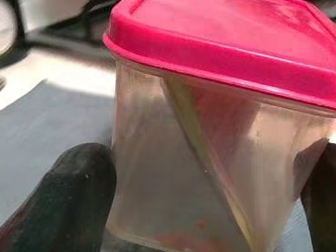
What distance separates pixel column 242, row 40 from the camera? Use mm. Roughly 82mm.
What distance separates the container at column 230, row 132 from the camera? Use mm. Roughly 90mm.
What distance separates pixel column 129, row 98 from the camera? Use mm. Roughly 92mm.
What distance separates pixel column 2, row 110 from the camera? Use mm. Roughly 279mm.
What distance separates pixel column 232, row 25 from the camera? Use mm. Roughly 93mm.
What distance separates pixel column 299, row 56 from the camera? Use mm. Roughly 79mm.
